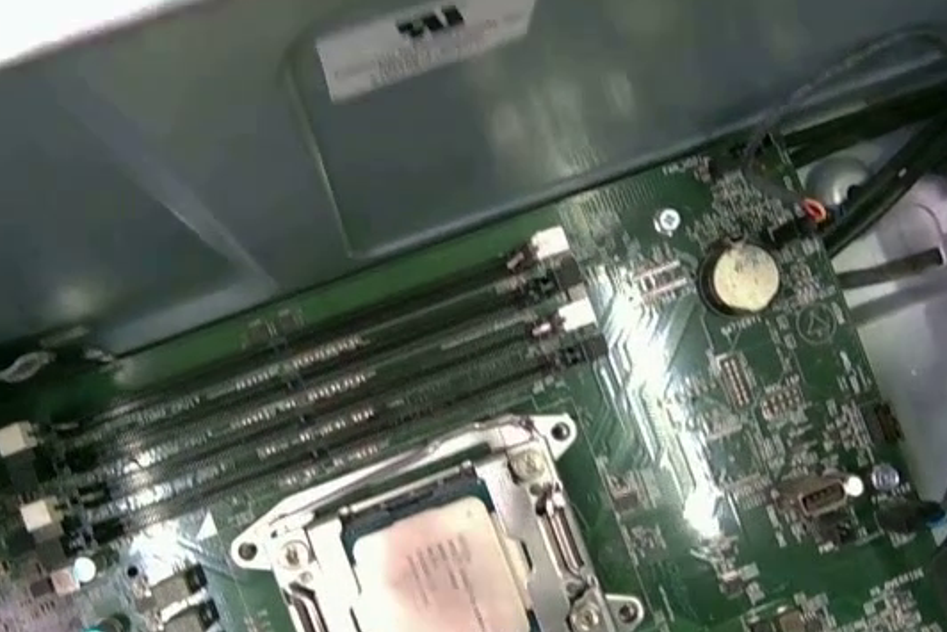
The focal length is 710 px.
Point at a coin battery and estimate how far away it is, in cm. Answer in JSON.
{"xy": [739, 278], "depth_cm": 20.3}
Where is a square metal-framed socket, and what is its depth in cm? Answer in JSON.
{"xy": [287, 552], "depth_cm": 19.3}
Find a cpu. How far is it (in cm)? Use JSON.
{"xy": [429, 577], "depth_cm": 19.2}
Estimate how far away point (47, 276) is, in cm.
12.9
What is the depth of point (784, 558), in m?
0.207
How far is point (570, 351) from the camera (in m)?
0.195
